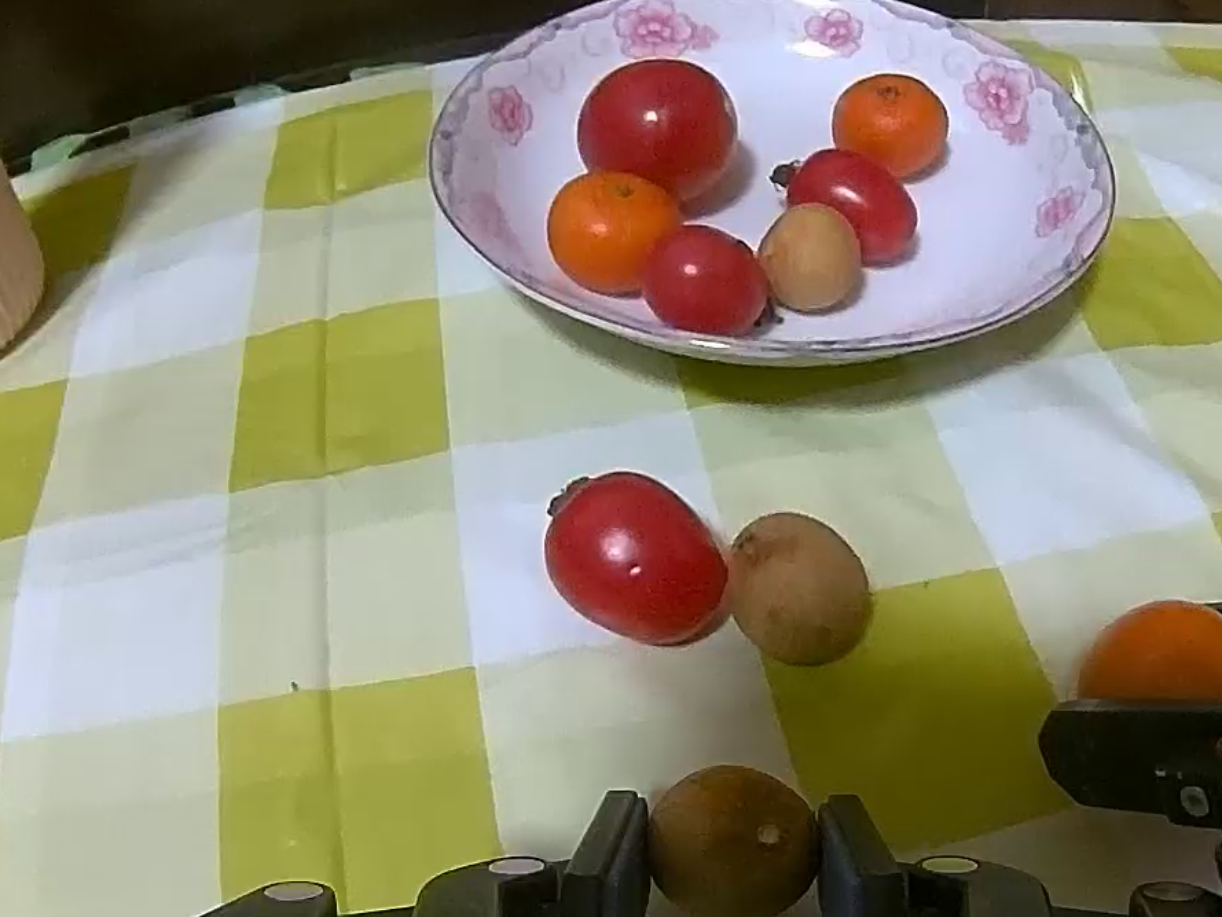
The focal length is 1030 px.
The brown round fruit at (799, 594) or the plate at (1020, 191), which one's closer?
The brown round fruit.
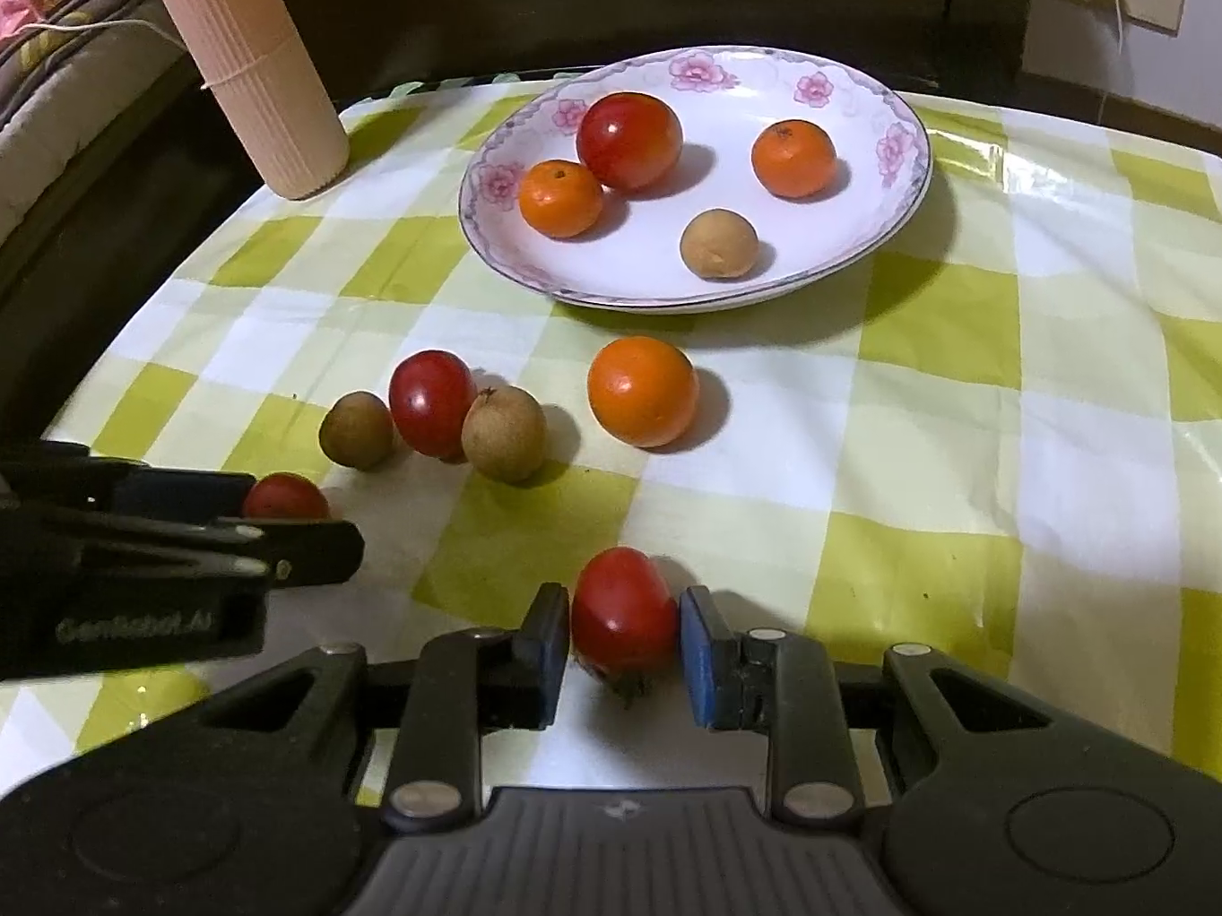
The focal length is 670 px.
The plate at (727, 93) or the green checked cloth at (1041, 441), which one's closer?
The green checked cloth.
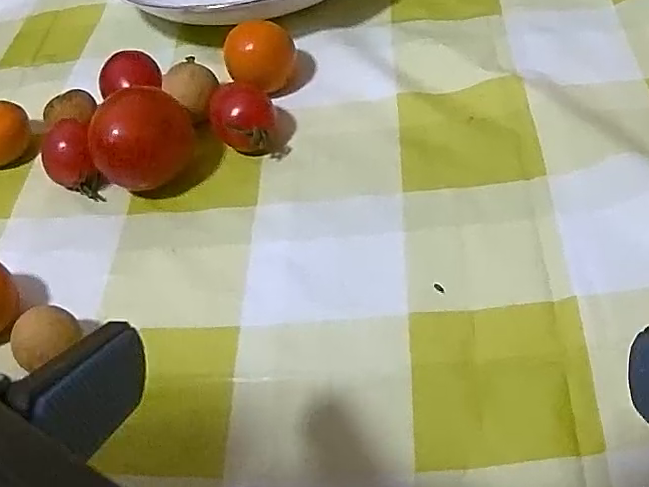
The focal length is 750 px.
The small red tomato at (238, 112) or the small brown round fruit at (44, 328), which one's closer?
The small brown round fruit.
